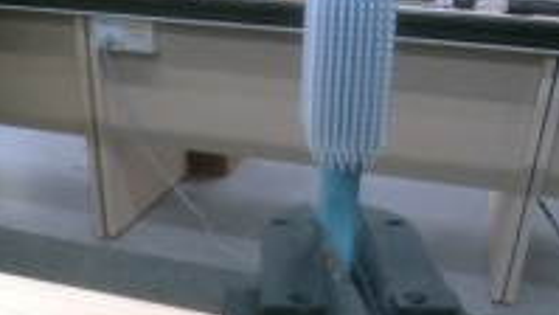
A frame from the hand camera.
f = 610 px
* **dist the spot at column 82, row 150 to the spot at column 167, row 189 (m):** 0.63
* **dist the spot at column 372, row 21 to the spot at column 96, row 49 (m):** 1.71
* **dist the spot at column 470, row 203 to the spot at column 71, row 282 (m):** 1.44
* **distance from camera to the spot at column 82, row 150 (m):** 2.62
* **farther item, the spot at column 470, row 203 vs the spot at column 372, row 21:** spot at column 470, row 203
